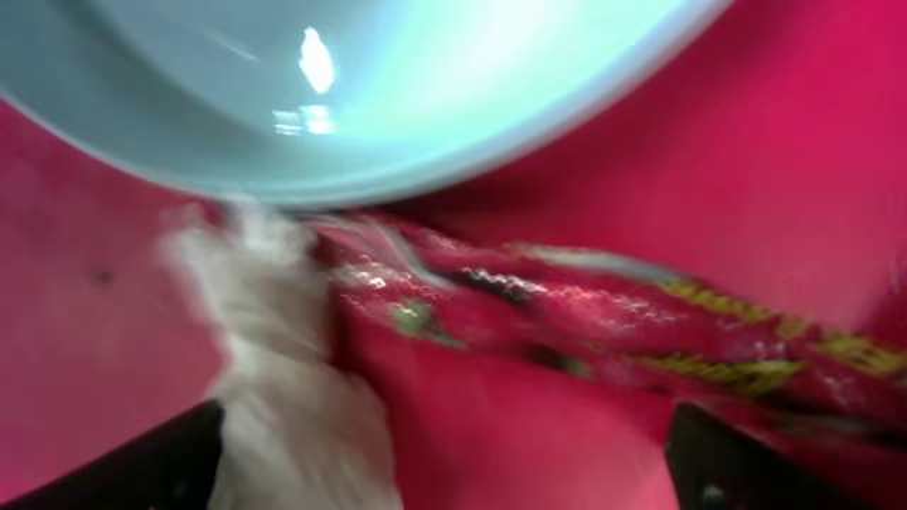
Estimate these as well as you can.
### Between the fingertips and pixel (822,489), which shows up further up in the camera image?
the fingertips

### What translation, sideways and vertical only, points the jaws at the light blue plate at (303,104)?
left: 3.1cm and up: 5.9cm

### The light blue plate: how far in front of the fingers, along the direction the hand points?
3.0cm

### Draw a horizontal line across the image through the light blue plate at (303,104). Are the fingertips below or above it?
below

